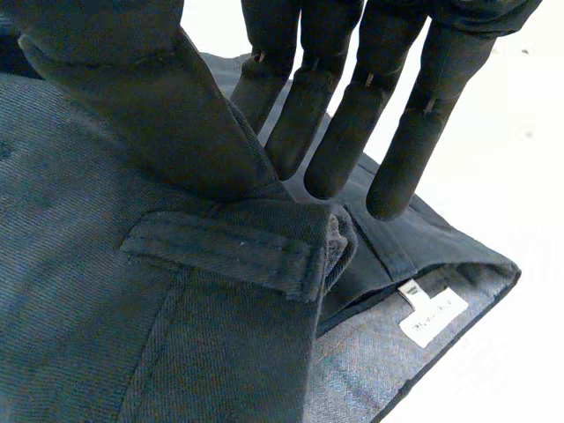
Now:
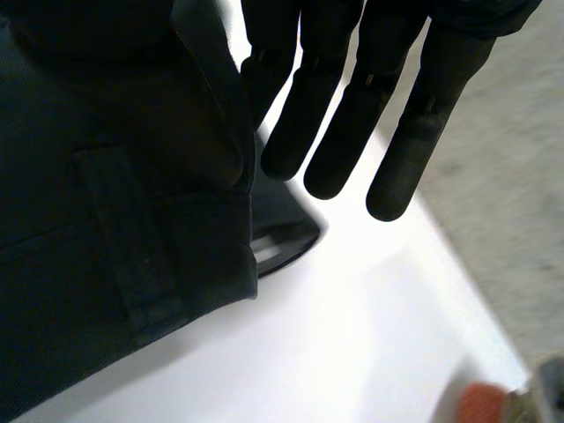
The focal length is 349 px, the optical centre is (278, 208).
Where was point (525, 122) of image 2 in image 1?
out of view
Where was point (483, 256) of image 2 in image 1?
out of view
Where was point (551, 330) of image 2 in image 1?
out of view
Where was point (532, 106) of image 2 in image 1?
out of view
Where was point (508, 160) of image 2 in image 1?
out of view
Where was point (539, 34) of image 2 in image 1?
out of view
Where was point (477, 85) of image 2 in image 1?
[510, 47]
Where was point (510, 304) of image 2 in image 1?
out of view
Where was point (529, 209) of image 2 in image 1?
out of view
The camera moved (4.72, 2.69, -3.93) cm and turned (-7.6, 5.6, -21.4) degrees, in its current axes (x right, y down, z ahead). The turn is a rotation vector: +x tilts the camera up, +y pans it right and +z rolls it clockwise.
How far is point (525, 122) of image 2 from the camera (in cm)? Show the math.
In image 1: out of view, so can't triangulate
Depth ~ 50.5 cm
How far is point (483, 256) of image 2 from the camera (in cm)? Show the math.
In image 1: out of view, so can't triangulate
Depth ~ 56.0 cm
